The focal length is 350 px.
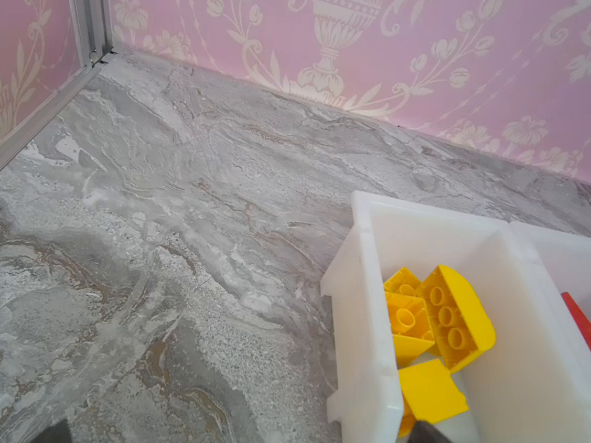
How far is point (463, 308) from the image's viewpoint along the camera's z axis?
0.838 feet

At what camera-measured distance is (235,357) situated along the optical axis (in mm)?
242

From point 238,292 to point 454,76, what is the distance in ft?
1.30

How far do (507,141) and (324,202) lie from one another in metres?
0.32

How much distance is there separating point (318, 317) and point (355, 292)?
58mm

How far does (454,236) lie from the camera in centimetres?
29.1

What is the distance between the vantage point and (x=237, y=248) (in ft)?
1.00

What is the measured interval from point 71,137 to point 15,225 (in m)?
0.11

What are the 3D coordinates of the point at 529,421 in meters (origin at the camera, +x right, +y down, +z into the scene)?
(0.139, 0.114, 0.235)

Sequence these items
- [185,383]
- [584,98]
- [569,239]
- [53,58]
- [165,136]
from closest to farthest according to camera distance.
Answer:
[185,383] → [569,239] → [165,136] → [53,58] → [584,98]

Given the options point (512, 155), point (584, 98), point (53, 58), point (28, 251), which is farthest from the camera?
point (512, 155)

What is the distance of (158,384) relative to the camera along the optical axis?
21.5 centimetres

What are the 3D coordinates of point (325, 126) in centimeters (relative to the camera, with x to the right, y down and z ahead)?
(3.4, -11.1, 46.5)

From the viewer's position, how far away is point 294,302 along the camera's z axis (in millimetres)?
286

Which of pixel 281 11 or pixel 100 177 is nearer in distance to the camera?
pixel 100 177

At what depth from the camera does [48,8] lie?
392 millimetres

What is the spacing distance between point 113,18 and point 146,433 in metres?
0.51

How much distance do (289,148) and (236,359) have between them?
0.802ft

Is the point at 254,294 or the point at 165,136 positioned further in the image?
the point at 165,136

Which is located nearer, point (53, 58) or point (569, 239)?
point (569, 239)

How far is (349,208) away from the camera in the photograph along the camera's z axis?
0.38 metres

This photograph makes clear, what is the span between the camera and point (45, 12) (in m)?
0.39

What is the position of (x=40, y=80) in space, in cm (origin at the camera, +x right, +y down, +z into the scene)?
(-32.1, -16.6, 40.6)
